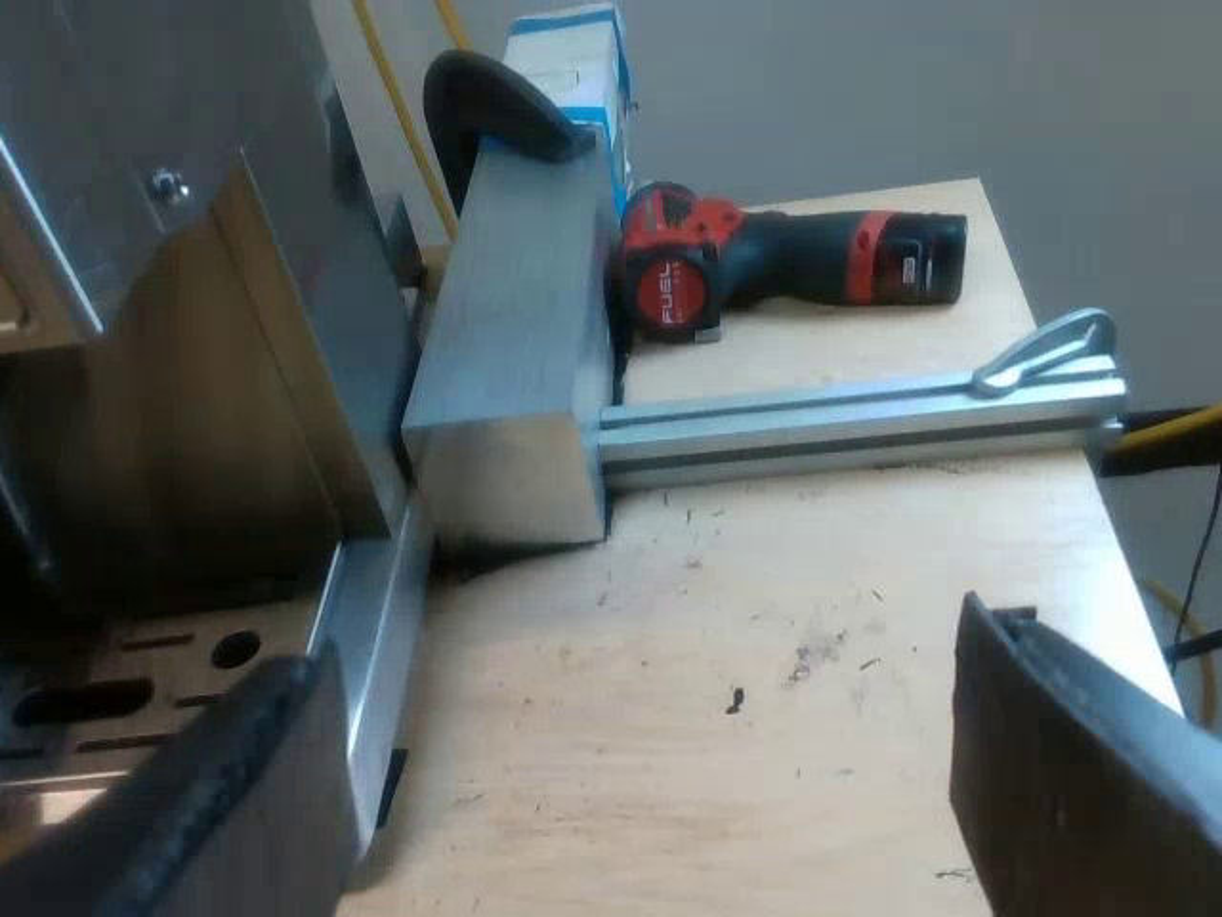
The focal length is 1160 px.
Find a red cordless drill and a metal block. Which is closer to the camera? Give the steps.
Red cordless drill: pixel (783, 268), depth ≈ 65.9 cm
Metal block: pixel (506, 362), depth ≈ 53.1 cm
Compare the depths: 53.1 < 65.9
Closer to the camera: metal block
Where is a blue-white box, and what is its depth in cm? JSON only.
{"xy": [573, 58], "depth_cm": 77.7}
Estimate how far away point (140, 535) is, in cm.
49.7
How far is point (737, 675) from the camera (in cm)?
47.3
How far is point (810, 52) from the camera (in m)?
1.171
